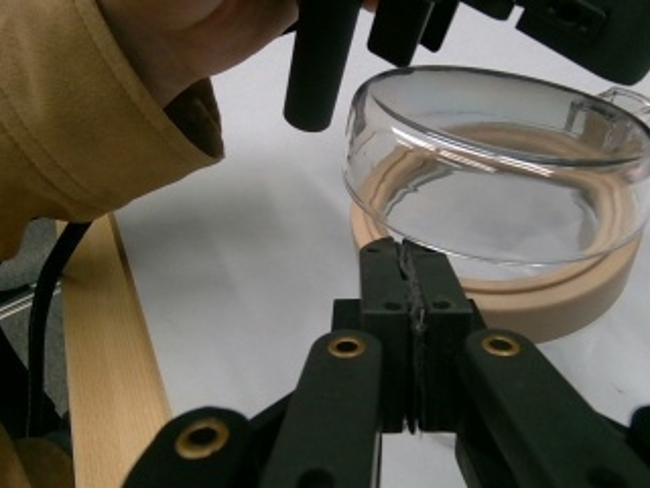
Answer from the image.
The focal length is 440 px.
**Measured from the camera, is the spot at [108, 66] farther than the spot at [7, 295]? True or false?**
false

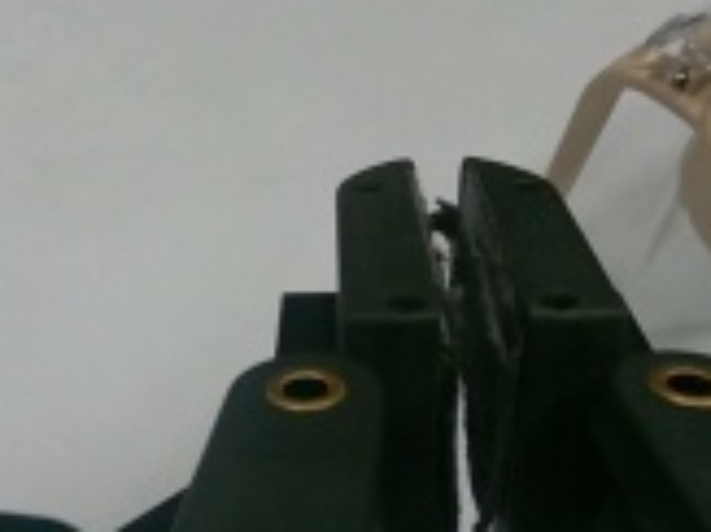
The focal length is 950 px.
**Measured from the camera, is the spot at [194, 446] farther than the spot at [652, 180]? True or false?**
false

